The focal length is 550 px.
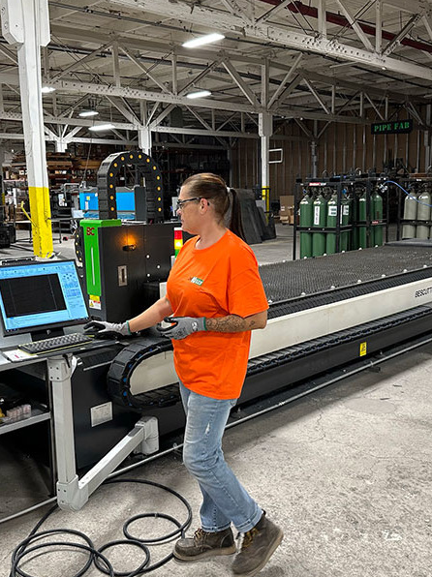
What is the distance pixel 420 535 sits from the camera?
8.24 ft

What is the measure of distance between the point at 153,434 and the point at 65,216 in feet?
47.7

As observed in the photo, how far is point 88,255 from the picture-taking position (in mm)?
3228

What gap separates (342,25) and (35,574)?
1067 centimetres

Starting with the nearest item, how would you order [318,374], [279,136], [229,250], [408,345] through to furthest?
1. [229,250]
2. [318,374]
3. [408,345]
4. [279,136]

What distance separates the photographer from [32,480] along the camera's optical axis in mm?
3025

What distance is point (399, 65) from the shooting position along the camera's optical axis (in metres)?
10.5

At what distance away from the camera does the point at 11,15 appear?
598 centimetres

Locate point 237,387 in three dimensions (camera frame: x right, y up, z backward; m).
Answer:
(0.08, -0.37, -2.08)

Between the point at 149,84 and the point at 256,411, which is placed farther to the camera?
the point at 149,84

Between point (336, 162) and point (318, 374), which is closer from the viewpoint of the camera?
point (318, 374)

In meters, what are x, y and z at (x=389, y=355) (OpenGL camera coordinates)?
(1.57, -0.61, -5.01)

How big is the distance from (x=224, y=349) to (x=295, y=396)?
2085 millimetres

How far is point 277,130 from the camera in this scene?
2179 cm

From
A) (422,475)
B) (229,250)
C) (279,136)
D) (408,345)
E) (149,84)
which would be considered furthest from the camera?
(279,136)

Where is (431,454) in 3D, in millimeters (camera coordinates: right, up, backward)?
(1270, -979, -3286)

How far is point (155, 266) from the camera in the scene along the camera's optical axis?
337 centimetres

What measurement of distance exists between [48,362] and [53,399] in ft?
0.59

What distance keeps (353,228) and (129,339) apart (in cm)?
767

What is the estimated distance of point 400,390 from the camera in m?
4.34

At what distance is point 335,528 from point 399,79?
17.0m

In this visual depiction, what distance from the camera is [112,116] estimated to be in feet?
74.2

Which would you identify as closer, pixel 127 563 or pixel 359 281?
pixel 127 563
